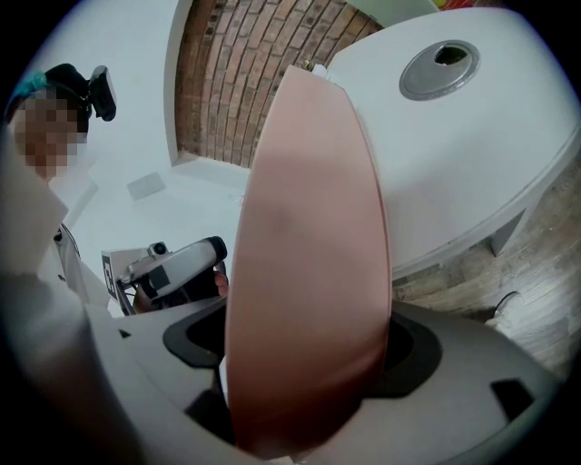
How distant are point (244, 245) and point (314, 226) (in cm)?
4.2

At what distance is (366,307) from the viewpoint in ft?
0.231

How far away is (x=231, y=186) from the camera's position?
2.475 feet

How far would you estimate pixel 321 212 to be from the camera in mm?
84

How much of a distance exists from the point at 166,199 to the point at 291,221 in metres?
0.993

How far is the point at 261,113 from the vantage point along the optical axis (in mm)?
569

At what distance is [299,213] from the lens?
0.270ft

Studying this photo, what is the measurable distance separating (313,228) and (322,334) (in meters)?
0.061

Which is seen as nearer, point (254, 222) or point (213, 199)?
point (254, 222)

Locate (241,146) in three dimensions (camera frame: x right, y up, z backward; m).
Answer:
(-0.311, 0.508, -0.724)

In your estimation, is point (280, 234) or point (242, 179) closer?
point (280, 234)

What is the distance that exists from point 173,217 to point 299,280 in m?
0.899

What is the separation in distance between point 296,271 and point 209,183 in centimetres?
87.4

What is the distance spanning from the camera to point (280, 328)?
6.4 centimetres

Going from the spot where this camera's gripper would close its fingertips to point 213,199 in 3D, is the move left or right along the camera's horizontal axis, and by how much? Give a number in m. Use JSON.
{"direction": "left", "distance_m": 0.454}

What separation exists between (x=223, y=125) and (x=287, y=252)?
0.891 metres

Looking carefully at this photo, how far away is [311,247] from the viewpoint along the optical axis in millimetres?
77

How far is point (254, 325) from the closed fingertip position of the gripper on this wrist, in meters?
0.045

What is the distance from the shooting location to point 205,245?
0.103 meters

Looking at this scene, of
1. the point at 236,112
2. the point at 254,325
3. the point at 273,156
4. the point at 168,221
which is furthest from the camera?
the point at 168,221

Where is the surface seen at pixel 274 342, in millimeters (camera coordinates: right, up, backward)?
(-10, -60, -62)

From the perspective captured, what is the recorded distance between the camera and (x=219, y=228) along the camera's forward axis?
0.698 metres

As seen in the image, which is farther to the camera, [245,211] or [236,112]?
[236,112]

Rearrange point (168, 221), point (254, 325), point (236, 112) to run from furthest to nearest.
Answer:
point (168, 221)
point (236, 112)
point (254, 325)

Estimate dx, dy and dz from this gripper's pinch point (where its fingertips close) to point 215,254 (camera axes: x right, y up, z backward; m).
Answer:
(-0.059, 0.033, 0.000)

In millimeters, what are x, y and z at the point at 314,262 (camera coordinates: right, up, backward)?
(12, -17, -75)

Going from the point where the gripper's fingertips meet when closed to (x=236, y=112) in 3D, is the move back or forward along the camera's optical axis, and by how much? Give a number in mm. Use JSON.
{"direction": "forward", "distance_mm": 448}
